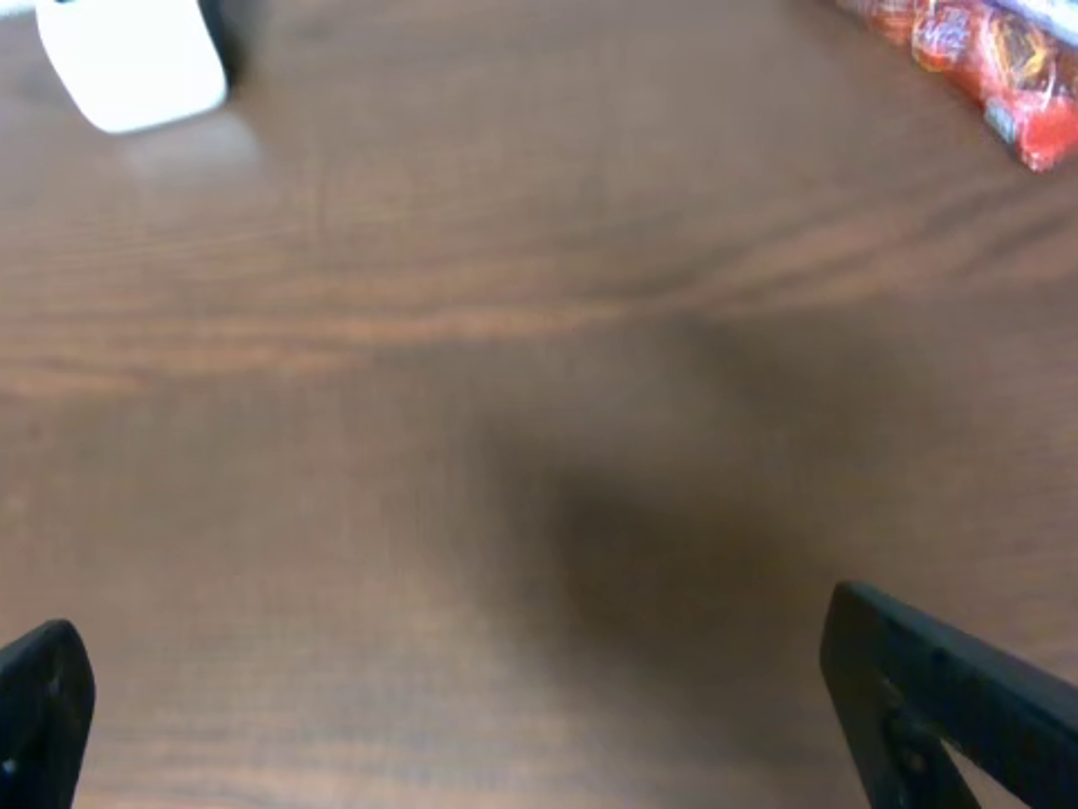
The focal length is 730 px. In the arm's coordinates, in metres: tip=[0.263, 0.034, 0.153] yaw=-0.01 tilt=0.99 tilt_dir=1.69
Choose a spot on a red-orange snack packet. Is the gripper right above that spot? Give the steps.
Red-orange snack packet: at (1056, 97)
Going straight down, the gripper lands at: (526, 773)
Error right in the picture ≈ 0.232 m
Error up in the picture ≈ 0.242 m
Picture right, in the arm's axes = (cos(yaw), sin(yaw)) = (cos(-0.01), sin(-0.01)) = (1.000, -0.010)
Picture up, in the arm's axes = (-sin(yaw), cos(yaw)) = (0.010, 1.000)
Move = error right · picture right + error up · picture up = 0.232 · (1.000, -0.010) + 0.242 · (0.010, 1.000) = (0.234, 0.240) m
Goal = tip + move = (0.263, 0.034) + (0.234, 0.240) = (0.497, 0.274) m
Distance to move = √(0.234² + 0.240²) = 0.335 m
Lined up (within 0.02 m)? 0.335 ≥ 0.02, so no
